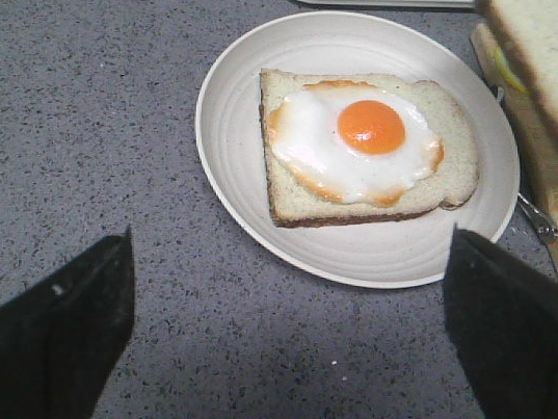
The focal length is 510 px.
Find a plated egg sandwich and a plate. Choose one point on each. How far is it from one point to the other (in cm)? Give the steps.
Plated egg sandwich: at (360, 145), depth ~ 30.3 cm
Plate: at (234, 127), depth ~ 32.3 cm
Gap in the image plane ~ 7.8 cm
Depth gap = 32.3 - 30.3 = 2.0 cm
Total distance = sqrt(gap in the image plane**2 + depth gap**2) = sqrt(7.8**2 + 2.0**2) = 8.1 cm
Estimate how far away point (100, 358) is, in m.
0.09
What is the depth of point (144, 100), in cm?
32.8
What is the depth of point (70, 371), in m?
0.08
